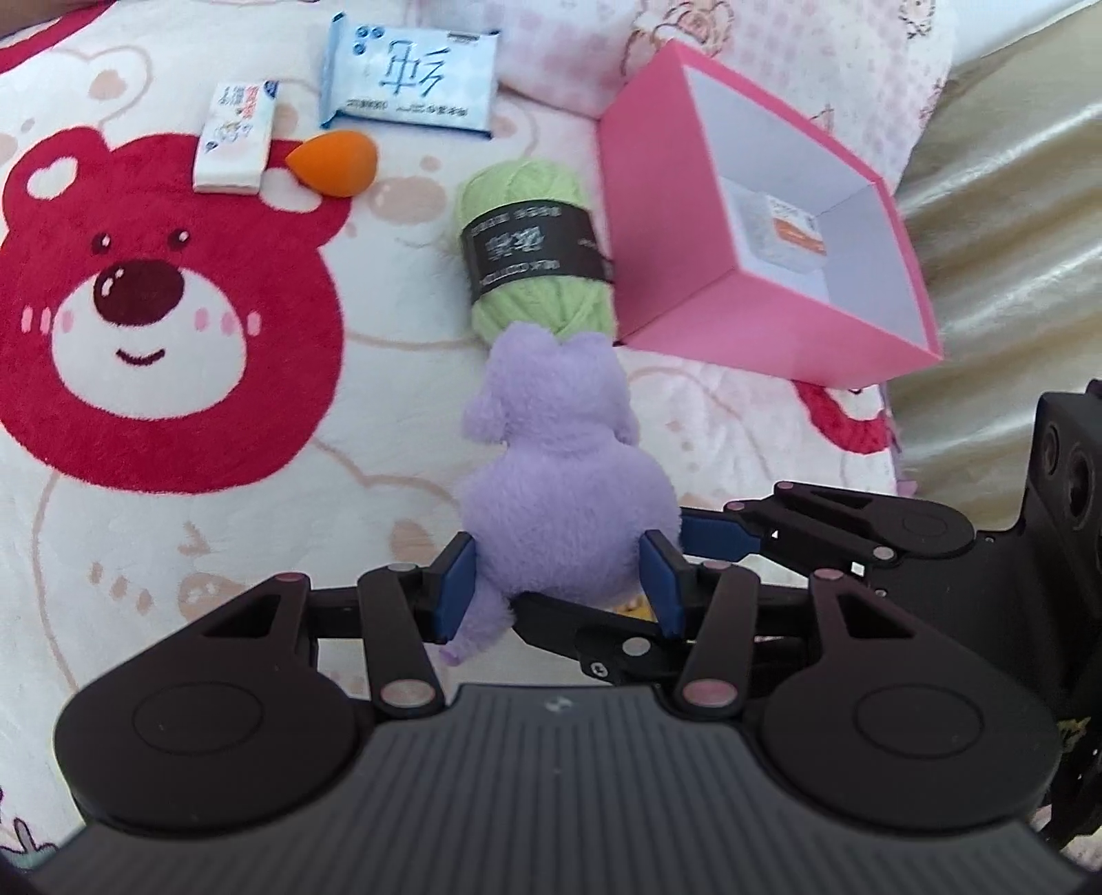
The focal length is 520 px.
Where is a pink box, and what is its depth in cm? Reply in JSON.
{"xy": [694, 141], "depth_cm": 25.4}
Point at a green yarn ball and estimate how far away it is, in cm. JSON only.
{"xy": [568, 306], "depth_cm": 24.2}
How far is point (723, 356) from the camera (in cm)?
34.5
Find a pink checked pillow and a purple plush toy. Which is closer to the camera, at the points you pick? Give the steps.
Pink checked pillow: pixel (862, 67), depth ≈ 37.5 cm
Purple plush toy: pixel (556, 517), depth ≈ 14.9 cm
Depths: 14.9 < 37.5
Closer to the camera: purple plush toy
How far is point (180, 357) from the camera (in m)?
0.197
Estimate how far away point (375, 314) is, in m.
0.254
